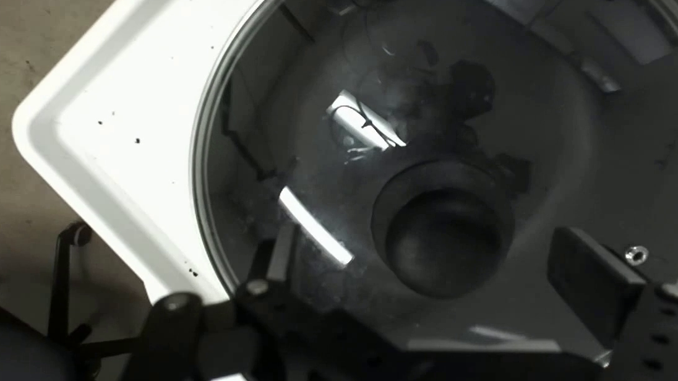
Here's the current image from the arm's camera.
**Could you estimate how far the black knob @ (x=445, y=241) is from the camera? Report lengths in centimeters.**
I'd estimate 16.6 centimeters.

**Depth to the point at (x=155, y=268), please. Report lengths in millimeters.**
380 millimeters, roughly.

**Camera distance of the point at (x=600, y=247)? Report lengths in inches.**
Looks like 5.5 inches.

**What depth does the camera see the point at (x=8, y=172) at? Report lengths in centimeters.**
Close to 138.2 centimeters.

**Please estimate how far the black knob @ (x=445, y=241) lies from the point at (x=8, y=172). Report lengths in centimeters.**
roughly 160.3 centimeters

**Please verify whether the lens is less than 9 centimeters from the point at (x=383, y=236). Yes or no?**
no

